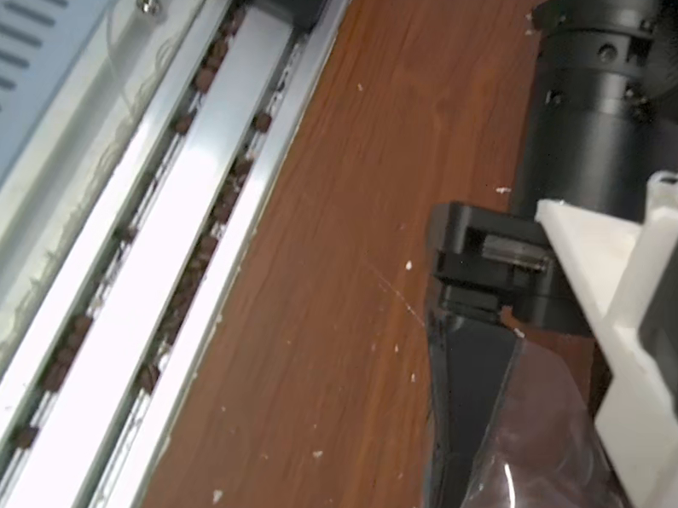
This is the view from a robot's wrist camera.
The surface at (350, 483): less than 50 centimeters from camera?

yes

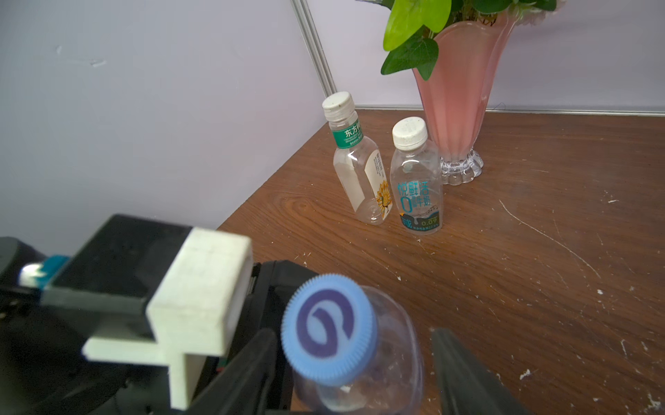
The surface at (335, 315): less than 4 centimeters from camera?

no

